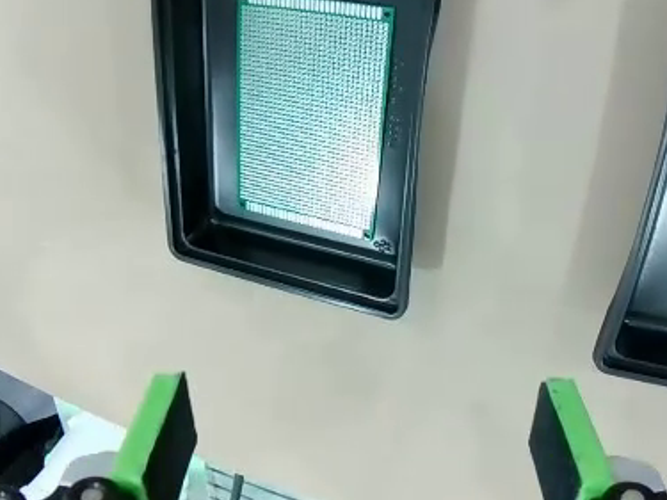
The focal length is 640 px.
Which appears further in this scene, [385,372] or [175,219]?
[385,372]

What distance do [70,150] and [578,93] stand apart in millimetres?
306

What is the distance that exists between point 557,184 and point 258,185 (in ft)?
0.513

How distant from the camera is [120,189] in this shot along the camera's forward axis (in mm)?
384

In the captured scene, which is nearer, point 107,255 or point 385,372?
point 385,372

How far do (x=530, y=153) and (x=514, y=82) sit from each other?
0.034 metres

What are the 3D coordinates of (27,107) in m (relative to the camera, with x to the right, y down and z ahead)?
(-0.205, -0.092, 0.383)

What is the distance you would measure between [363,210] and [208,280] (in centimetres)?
11.9

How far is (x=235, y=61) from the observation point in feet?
1.017

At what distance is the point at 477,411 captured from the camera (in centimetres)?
35.8

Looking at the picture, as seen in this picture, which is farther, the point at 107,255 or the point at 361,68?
the point at 107,255

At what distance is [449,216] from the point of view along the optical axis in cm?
30.8

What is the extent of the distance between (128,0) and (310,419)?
0.282 m

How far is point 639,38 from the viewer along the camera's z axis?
0.235 meters

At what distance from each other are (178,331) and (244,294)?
0.071 m

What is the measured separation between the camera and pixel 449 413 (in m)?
0.367

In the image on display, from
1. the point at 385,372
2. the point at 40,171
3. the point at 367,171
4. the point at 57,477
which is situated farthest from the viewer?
the point at 57,477

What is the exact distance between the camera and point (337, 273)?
0.329 metres

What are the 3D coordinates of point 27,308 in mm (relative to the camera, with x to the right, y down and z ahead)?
(-255, 51, 488)

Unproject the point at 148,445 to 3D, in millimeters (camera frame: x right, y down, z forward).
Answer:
(-35, 37, 113)

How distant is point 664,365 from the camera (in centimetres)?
26.8

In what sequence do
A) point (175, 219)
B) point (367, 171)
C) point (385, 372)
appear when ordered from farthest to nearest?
point (385, 372) > point (175, 219) > point (367, 171)

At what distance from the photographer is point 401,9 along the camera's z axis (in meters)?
0.267
